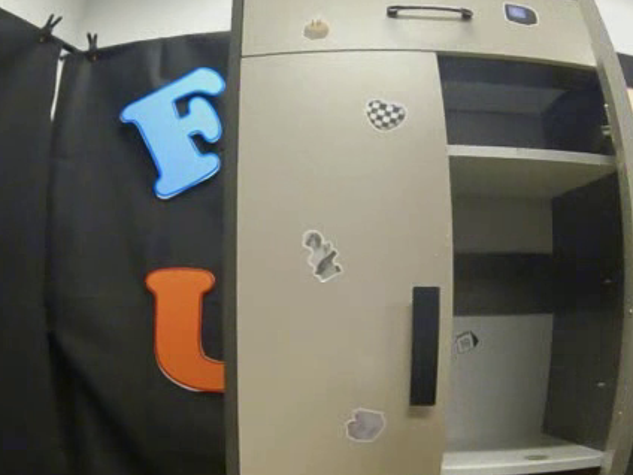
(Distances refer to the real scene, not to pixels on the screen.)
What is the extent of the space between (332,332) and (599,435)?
437mm

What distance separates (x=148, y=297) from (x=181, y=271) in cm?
10.9

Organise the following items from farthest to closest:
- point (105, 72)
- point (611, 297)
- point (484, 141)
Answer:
point (105, 72) → point (484, 141) → point (611, 297)

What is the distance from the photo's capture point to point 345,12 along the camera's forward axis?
567 mm

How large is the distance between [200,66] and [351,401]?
0.973 meters

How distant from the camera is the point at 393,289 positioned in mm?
521

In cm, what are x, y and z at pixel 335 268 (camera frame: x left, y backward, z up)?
(-2.1, -52.7, -3.8)

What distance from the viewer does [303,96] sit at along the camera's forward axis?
1.815 ft

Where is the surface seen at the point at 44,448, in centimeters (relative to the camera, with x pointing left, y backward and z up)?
(62.5, -84.8, -53.1)

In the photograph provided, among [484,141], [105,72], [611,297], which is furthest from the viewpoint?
[105,72]

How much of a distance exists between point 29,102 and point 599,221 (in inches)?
45.69

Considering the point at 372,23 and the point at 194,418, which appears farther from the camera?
the point at 194,418

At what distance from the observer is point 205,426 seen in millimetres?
995

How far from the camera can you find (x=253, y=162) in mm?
546

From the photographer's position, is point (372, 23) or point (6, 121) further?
point (6, 121)

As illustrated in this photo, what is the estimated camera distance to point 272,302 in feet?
1.728

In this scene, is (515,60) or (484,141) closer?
(515,60)

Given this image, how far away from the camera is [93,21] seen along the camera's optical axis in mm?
1346

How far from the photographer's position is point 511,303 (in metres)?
0.804

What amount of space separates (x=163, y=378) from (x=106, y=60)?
95.7 centimetres

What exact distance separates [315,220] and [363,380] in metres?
0.214

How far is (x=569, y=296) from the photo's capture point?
709mm

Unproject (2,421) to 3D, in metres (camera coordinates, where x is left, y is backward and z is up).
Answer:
(0.657, -0.754, -0.415)
